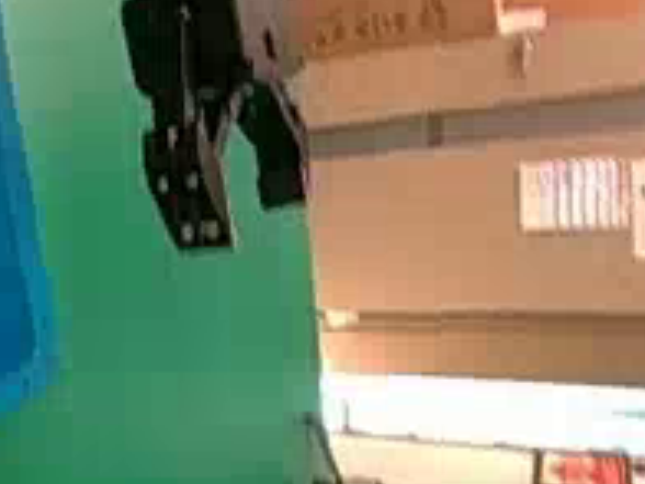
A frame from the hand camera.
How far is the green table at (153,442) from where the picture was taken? 0.68 meters
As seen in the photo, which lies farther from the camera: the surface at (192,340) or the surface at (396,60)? the surface at (396,60)
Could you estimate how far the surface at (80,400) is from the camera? 0.58 meters
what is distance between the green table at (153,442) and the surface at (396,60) 2.09 meters
